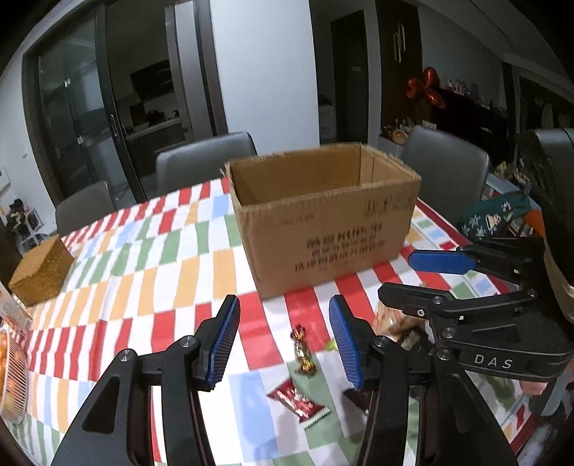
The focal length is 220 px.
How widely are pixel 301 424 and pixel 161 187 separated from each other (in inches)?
31.04

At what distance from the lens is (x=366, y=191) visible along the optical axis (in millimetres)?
221

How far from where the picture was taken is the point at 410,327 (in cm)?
22.7

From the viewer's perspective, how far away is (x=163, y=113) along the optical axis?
102.90 inches

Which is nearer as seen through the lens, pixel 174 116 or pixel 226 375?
pixel 226 375

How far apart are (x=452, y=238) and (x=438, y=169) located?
17.68 inches

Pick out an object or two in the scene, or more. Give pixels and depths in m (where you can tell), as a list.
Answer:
- open cardboard box [323,219]: 0.232 m
- gold-red candy [303,350]: 0.227 m
- red wrapper [298,398]: 0.185 m
- fruit bowl [13,376]
- woven basket box [41,271]

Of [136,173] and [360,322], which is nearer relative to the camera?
[360,322]

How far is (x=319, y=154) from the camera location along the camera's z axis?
0.334m

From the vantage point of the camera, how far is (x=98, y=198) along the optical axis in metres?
0.581

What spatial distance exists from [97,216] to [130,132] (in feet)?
10.464

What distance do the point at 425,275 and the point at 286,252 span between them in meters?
0.236

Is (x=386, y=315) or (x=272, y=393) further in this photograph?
(x=386, y=315)

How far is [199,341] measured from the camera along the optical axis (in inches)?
3.10

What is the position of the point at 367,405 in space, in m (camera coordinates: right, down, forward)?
(0.086, 0.168, 0.171)

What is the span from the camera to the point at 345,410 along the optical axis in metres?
0.180

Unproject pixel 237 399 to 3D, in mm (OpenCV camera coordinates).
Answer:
(-53, 175, 200)

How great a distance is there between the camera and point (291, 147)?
1.387 meters
